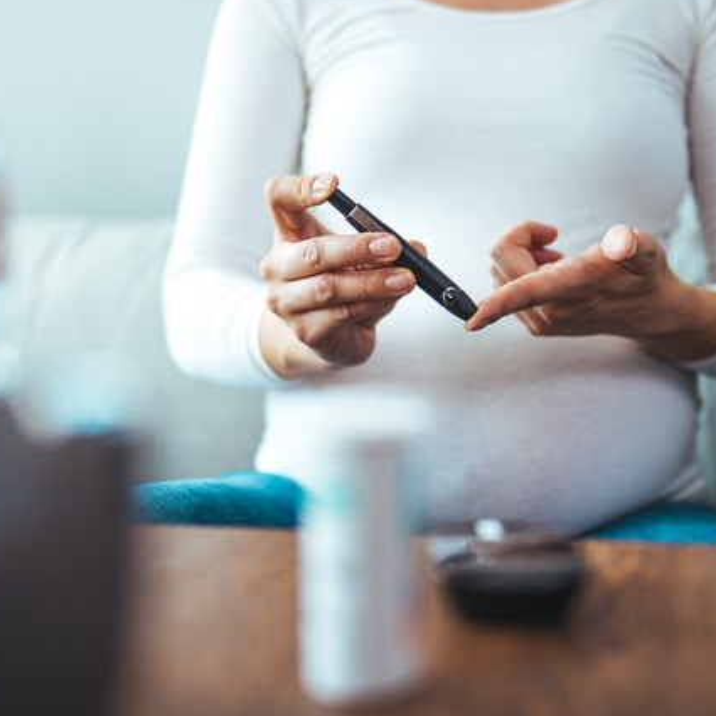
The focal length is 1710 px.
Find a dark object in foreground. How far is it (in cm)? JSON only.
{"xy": [512, 577], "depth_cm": 72.1}
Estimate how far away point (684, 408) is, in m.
1.218
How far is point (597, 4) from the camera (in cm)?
123.9
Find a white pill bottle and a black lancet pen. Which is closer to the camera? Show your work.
White pill bottle: at (359, 551), depth ≈ 64.8 cm
Black lancet pen: at (408, 258), depth ≈ 101.2 cm
Compare the depths: 64.8 < 101.2
Answer: white pill bottle
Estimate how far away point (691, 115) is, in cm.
129.3
